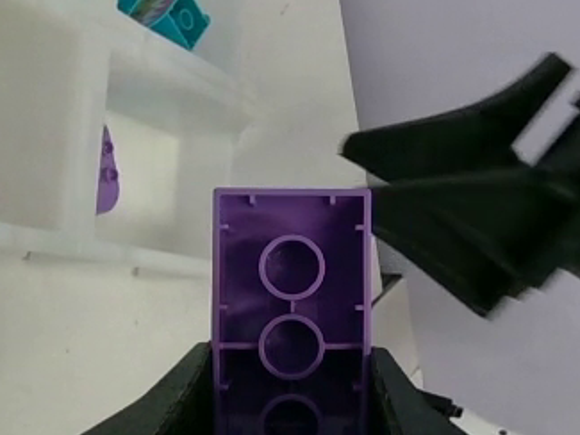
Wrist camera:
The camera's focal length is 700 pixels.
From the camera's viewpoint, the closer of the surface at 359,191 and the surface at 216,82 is the surface at 359,191.
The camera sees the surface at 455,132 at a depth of 35.6 cm.
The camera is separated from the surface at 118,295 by 47.4 cm.
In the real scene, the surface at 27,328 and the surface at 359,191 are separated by 32.8 cm, point to point.
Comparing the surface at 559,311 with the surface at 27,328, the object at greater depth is the surface at 559,311.
